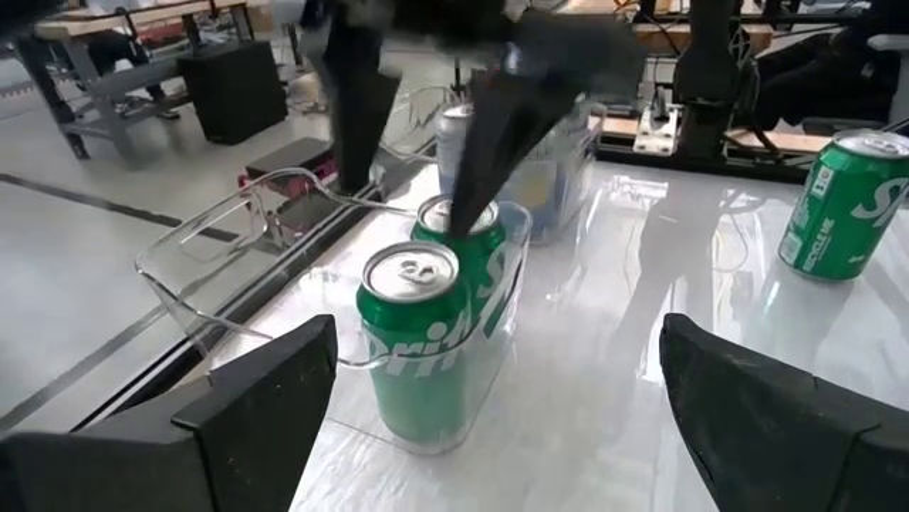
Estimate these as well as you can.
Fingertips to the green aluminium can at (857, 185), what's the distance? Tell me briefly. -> Approximately 40.6 centimetres.
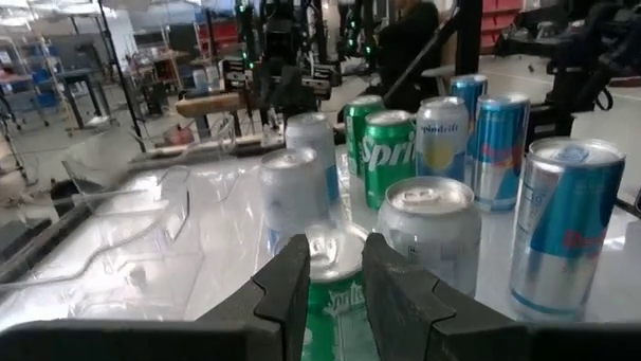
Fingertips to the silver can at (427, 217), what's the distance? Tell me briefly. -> Approximately 11.0 centimetres.
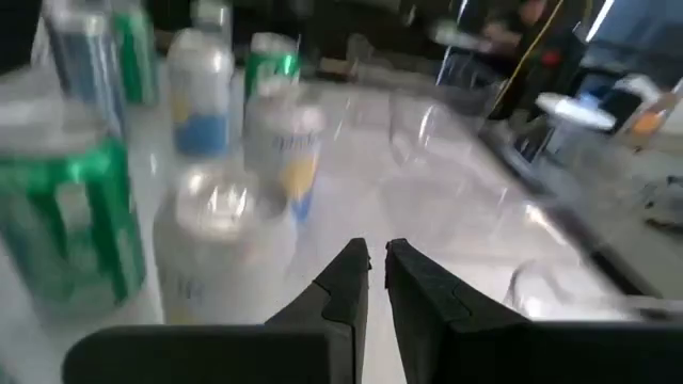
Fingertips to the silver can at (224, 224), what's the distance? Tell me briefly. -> Approximately 7.6 centimetres.
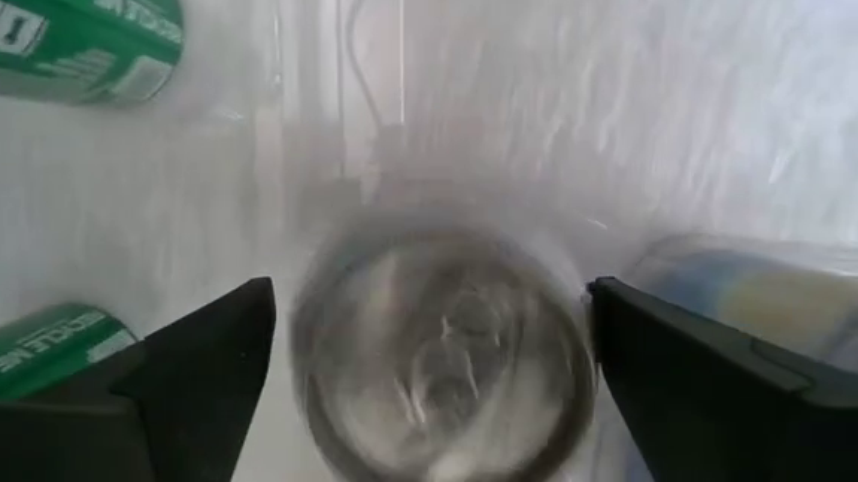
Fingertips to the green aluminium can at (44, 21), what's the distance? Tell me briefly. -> Approximately 12.8 centimetres.
